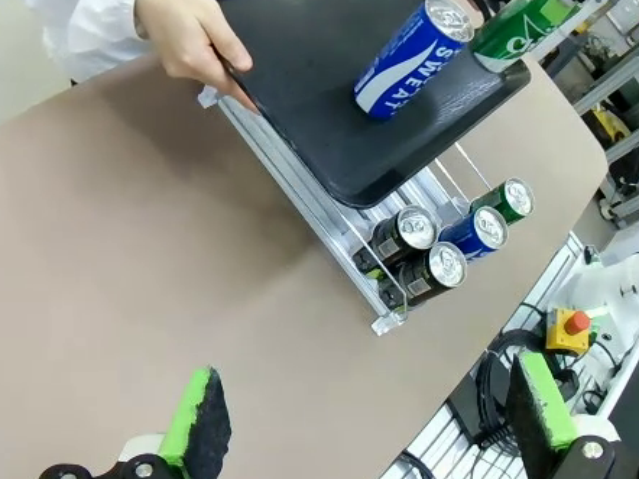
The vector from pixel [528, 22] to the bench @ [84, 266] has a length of 52.1 cm.
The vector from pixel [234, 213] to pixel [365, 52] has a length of 24.1 cm.
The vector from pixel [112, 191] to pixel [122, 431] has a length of 26.3 cm.
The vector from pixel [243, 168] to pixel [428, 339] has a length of 32.2 cm.
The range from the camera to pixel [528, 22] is 45.7 cm.
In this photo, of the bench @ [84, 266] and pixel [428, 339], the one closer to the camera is the bench @ [84, 266].
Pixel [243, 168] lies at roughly 64.0 cm from the camera.
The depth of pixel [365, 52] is 56.6 cm.
